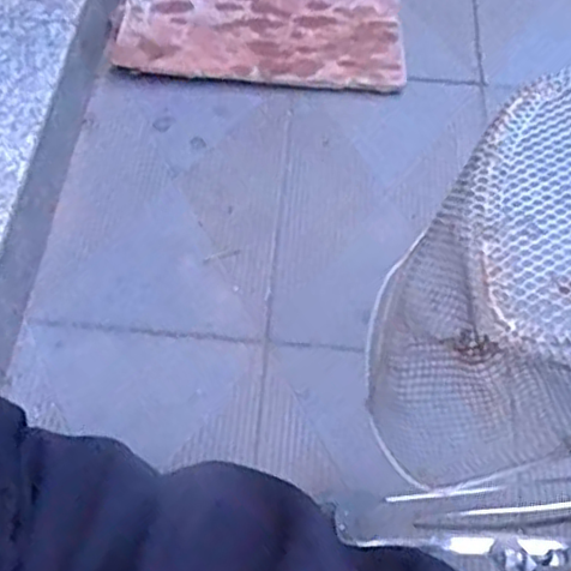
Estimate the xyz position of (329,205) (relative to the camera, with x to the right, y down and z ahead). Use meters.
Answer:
(0.060, -0.110, 1.089)

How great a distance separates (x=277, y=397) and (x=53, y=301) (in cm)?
30.6

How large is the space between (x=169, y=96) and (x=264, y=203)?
0.799 feet

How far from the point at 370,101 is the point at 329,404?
50.0cm

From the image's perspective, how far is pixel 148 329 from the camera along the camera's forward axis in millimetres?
983

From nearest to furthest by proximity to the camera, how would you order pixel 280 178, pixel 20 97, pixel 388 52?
1. pixel 20 97
2. pixel 280 178
3. pixel 388 52

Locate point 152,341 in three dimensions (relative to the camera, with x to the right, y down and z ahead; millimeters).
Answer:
(-165, 69, 979)

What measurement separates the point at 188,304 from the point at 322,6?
57.2cm

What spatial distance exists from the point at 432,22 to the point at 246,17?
0.984ft

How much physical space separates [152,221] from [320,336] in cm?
28.4

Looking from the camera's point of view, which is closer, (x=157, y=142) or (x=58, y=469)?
(x=58, y=469)

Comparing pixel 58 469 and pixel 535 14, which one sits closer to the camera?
pixel 58 469

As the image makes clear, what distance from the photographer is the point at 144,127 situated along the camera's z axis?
3.801ft

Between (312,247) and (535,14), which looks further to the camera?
(535,14)

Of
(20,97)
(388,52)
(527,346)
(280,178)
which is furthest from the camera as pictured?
(388,52)

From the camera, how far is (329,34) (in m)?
1.24

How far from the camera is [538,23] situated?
1269mm

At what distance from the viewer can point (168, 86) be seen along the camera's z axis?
3.920ft

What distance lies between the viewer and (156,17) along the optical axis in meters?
1.24

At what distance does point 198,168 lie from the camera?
1.13 meters

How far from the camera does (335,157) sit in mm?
1133

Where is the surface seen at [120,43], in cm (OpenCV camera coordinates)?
(-25.6, -37.5, 121.7)

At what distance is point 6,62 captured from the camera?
3.331 ft
